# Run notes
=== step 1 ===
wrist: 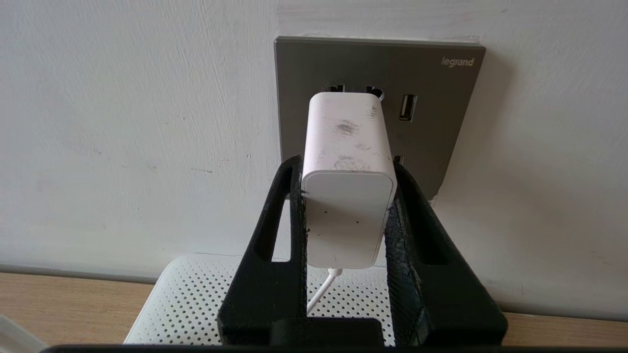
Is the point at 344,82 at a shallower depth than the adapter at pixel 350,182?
No
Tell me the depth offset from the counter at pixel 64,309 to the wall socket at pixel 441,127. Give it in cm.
-10.3 cm
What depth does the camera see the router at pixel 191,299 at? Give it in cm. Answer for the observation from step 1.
22.0 cm
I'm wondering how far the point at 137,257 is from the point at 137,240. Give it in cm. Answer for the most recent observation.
2.2 cm
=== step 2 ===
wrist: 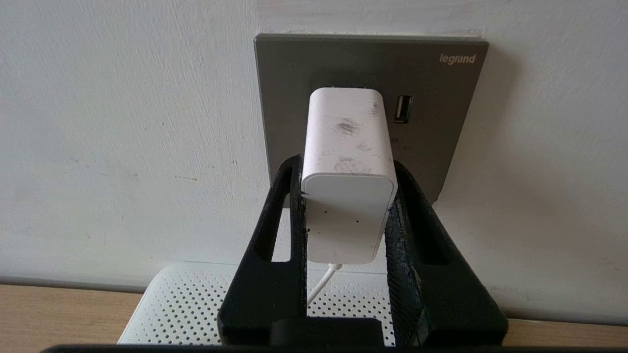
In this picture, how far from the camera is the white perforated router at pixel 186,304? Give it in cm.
21.4 cm
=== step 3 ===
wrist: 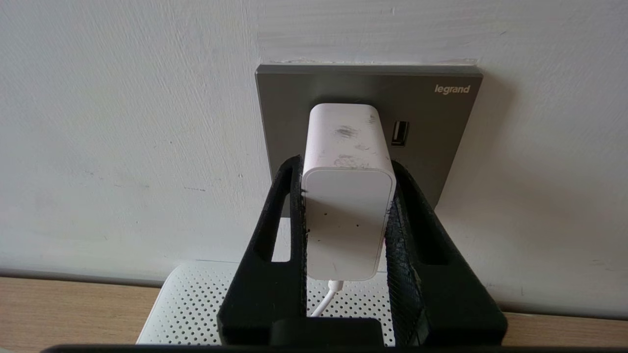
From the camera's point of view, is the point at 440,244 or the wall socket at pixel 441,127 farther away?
The wall socket at pixel 441,127
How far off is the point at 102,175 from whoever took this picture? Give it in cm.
19.6 cm
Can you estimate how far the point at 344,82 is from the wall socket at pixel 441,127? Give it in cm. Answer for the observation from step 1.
5.2 cm
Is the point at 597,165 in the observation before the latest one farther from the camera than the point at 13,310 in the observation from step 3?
No
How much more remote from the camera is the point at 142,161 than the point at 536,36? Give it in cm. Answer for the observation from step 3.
6.8 cm
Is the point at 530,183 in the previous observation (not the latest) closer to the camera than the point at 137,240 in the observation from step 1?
Yes
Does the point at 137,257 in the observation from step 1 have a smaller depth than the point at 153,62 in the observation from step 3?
No
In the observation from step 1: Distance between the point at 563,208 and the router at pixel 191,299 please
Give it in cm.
24.4 cm
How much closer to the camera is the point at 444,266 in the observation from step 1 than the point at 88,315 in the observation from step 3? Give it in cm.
18.5 cm
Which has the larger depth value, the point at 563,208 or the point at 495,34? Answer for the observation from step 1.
The point at 563,208
